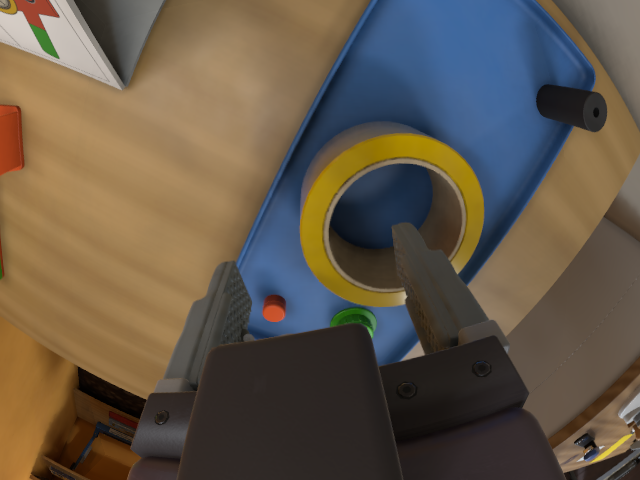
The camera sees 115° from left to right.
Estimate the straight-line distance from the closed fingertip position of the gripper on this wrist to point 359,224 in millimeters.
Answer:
71

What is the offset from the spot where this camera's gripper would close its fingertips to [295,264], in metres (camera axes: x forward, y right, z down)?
(0.073, -0.017, 0.005)

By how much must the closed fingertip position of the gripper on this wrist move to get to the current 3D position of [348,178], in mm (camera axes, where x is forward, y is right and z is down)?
(-5, 15, -43)

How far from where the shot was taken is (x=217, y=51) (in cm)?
16.2

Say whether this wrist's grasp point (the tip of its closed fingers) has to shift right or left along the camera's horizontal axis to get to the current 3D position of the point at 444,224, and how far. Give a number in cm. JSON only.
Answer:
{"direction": "right", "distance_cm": 8.0}

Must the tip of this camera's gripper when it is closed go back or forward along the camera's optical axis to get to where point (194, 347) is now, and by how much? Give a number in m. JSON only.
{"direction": "back", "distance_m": 0.056}

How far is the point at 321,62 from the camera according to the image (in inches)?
6.68

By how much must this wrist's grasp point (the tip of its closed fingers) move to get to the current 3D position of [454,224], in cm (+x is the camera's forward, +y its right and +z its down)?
(1.9, 8.1, -2.2)

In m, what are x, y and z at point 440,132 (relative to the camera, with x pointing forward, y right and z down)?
(0.188, 0.078, -0.070)

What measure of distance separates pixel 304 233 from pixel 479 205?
9.9cm

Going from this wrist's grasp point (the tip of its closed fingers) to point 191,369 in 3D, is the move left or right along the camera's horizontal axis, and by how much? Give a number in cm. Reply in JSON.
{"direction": "left", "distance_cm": 4.1}

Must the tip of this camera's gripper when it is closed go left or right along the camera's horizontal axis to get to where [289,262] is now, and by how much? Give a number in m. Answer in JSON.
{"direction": "left", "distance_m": 0.021}

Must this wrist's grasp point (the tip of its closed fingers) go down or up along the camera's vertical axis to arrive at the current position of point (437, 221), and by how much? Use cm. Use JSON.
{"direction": "up", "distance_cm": 2.5}

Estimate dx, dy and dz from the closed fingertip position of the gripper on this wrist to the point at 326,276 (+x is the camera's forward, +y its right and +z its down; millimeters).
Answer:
(21, 5, 8)

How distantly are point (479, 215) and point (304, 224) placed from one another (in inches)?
3.89

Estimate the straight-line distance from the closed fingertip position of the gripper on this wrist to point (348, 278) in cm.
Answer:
3.0

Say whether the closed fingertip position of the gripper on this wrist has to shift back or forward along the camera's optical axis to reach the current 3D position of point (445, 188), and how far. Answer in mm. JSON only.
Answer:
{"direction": "forward", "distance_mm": 20}

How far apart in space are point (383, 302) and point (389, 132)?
0.101 m

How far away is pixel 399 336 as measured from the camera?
27.3 centimetres

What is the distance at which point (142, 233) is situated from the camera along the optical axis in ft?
0.713
